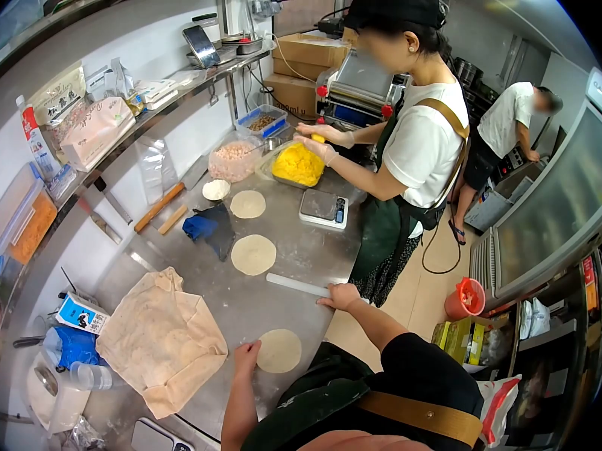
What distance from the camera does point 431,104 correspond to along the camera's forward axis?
1.207ft

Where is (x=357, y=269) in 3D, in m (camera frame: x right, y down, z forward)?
(0.239, 0.185, 0.938)

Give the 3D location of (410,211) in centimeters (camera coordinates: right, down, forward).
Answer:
(33.9, -4.3, 65.5)

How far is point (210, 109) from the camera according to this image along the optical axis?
0.884 m

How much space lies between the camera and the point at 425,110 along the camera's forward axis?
368 mm

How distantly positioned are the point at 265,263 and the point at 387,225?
1.364ft

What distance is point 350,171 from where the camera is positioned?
2.196ft

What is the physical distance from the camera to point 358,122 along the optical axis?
101.7cm

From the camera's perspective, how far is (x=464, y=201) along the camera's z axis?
5.488 ft

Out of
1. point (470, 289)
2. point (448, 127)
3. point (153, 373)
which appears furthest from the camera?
point (470, 289)

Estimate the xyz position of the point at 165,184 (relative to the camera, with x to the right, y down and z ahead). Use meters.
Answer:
(-0.539, -0.165, 0.800)

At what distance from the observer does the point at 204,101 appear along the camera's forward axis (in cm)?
81.9

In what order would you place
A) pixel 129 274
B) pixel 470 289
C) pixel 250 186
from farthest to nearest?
1. pixel 470 289
2. pixel 250 186
3. pixel 129 274

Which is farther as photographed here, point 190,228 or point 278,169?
point 278,169

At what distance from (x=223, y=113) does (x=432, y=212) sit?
998 millimetres

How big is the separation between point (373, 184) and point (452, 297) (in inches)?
50.17

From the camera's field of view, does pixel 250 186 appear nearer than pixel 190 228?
No

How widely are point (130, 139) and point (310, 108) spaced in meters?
1.068

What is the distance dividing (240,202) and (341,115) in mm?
649

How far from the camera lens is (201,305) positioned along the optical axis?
0.638m

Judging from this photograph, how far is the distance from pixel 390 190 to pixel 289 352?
1.743 ft

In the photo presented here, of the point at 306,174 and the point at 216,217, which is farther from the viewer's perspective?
the point at 306,174

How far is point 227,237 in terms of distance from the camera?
76.4cm
